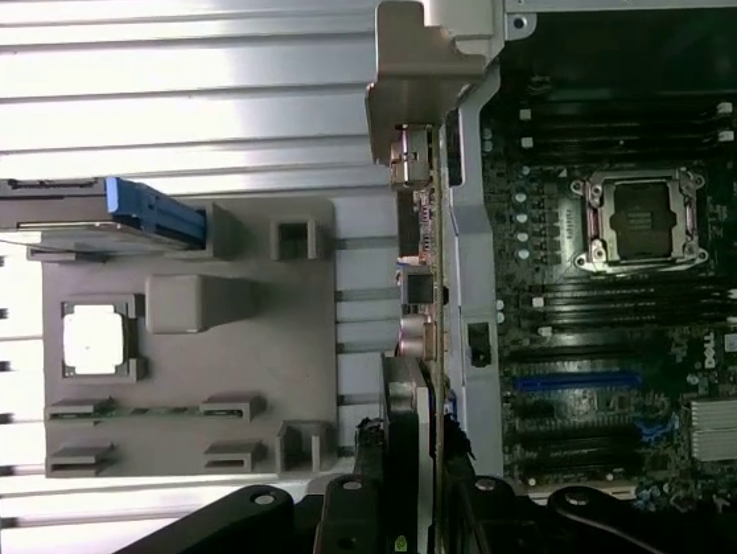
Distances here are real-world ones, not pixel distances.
How far does the spot at pixel 258,158 sit from the spot at pixel 489,434?
approx 27.7 centimeters
Give me the range from the camera to the spot at pixel 258,158.
Depth: 40.6 centimeters.
For the spot at pixel 491,60 and the spot at pixel 221,93, whose distance to the camera is larger?
The spot at pixel 221,93 is more distant.
Is the spot at pixel 489,434 farther from the camera than the spot at pixel 259,288, or is it the other way around?
That's the spot at pixel 259,288.
Could you check which is nearer to the camera, the spot at pixel 79,339 or the spot at pixel 461,16?
The spot at pixel 461,16, I think.
